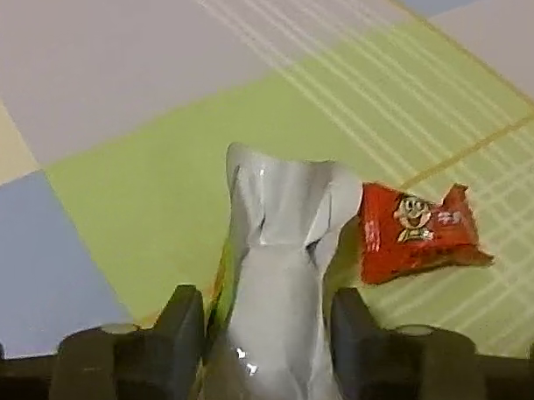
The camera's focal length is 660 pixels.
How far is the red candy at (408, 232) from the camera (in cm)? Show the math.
True span ≈ 3.8 cm
Endpoints: (358, 234), (477, 230)
Span in pixels = √((477 - 358)² + (234 - 230)²) = 119 px
Distance from the camera = focal length · true span / span in pixels = 660 · 3.8 / 119 = 21.1 cm
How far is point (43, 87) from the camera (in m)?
0.246
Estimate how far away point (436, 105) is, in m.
0.248
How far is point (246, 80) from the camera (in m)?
0.254
